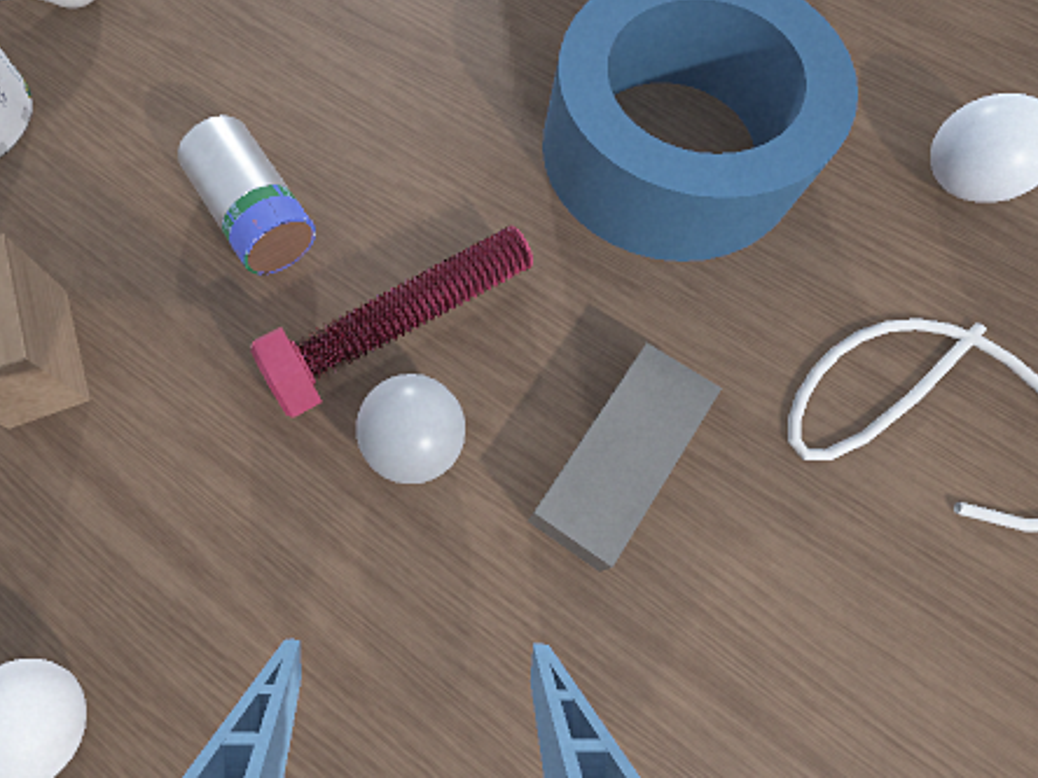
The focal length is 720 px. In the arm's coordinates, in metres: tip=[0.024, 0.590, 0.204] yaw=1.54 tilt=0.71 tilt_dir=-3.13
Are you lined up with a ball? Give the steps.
Ball: pixel (410, 428)
Going straight down, the gripper lands at: (426, 646)
Offset right in the image ≈ -0.005 m
Offset up in the image ≈ 0.069 m
Image right, in the arm's axes = (cos(yaw), sin(yaw)) = (cos(1.54), sin(1.54)) = (0.031, 1.000)
Image up, in the arm's axes = (-sin(yaw), cos(yaw)) = (-1.000, 0.031)
Move = offset right * image right + offset up * image up = -0.005 * (0.031, 1.000) + 0.069 * (-1.000, 0.031) = (-0.069, -0.003) m
Target = tip + move = (0.024, 0.590) + (-0.069, -0.003) = (-0.045, 0.587) m
Length of the move = sqrt((-0.069)^2 + (-0.003)^2) = 0.069 m
Lined up (within 0.02 m)? 0.069 >= 0.02, so no
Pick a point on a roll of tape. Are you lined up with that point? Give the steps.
Roll of tape: pixel (711, 54)
Going straight down, the gripper lands at: (426, 646)
Offset right in the image ≈ 0.123 m
Offset up in the image ≈ 0.245 m
Image right, in the arm's axes = (cos(yaw), sin(yaw)) = (cos(1.54), sin(1.54)) = (0.031, 1.000)
Image up, in the arm's axes = (-sin(yaw), cos(yaw)) = (-1.000, 0.031)
Move = offset right * image right + offset up * image up = 0.123 * (0.031, 1.000) + 0.245 * (-1.000, 0.031) = (-0.241, 0.131) m
Target = tip + move = (0.024, 0.590) + (-0.241, 0.131) = (-0.217, 0.721) m
Length of the move = sqrt((-0.241)^2 + 0.131^2) = 0.274 m
Lined up (within 0.02 m)? 0.274 >= 0.02, so no
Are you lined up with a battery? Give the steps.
Battery: pixel (246, 195)
Going straight down, the gripper lands at: (426, 646)
Offset right in the image ≈ -0.073 m
Offset up in the image ≈ 0.165 m
Image right, in the arm's axes = (cos(yaw), sin(yaw)) = (cos(1.54), sin(1.54)) = (0.031, 1.000)
Image up, in the arm's axes = (-sin(yaw), cos(yaw)) = (-1.000, 0.031)
Move = offset right * image right + offset up * image up = -0.073 * (0.031, 1.000) + 0.165 * (-1.000, 0.031) = (-0.167, -0.068) m
Target = tip + move = (0.024, 0.590) + (-0.167, -0.068) = (-0.143, 0.522) m
Length of the move = sqrt((-0.167)^2 + (-0.068)^2) = 0.180 m
Lined up (within 0.02 m)? 0.180 >= 0.02, so no
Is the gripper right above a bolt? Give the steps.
Bolt: pixel (386, 318)
Going straight down, the gripper lands at: (426, 646)
Offset right in the image ≈ -0.017 m
Offset up in the image ≈ 0.117 m
Image right, in the arm's axes = (cos(yaw), sin(yaw)) = (cos(1.54), sin(1.54)) = (0.031, 1.000)
Image up, in the arm's axes = (-sin(yaw), cos(yaw)) = (-1.000, 0.031)
Move = offset right * image right + offset up * image up = -0.017 * (0.031, 1.000) + 0.117 * (-1.000, 0.031) = (-0.118, -0.013) m
Target = tip + move = (0.024, 0.590) + (-0.118, -0.013) = (-0.094, 0.577) m
Length of the move = sqrt((-0.118)^2 + (-0.013)^2) = 0.119 m
Lined up (within 0.02 m)? 0.119 >= 0.02, so no
